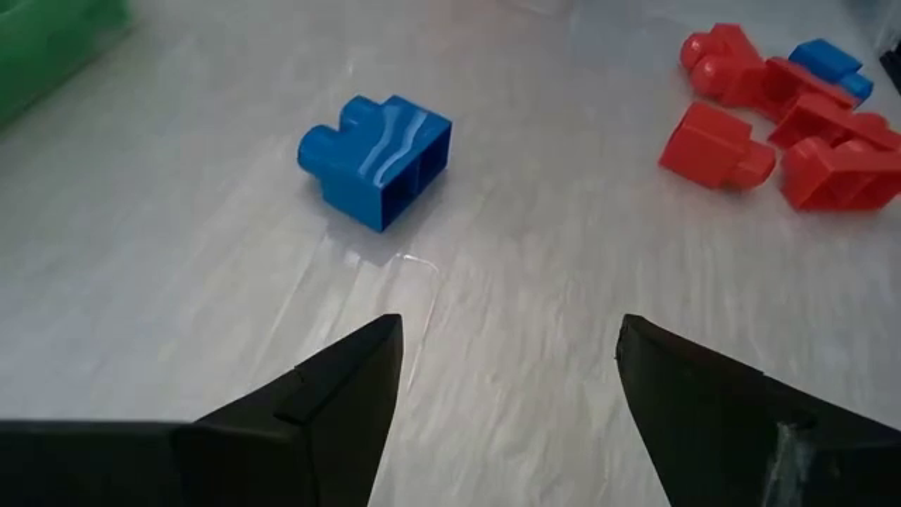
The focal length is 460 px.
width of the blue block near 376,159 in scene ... 67mm
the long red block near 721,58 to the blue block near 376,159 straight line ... 266mm
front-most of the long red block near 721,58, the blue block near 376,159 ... the blue block
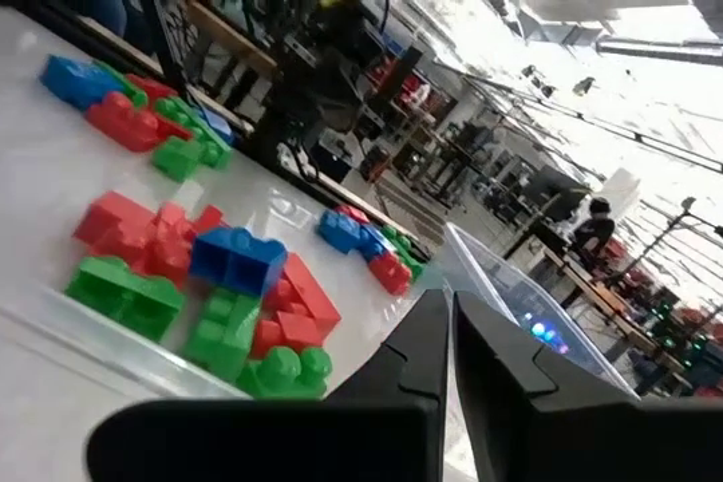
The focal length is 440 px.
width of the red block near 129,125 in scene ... 39mm
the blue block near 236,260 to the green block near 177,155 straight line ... 230mm
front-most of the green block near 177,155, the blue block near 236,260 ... the blue block
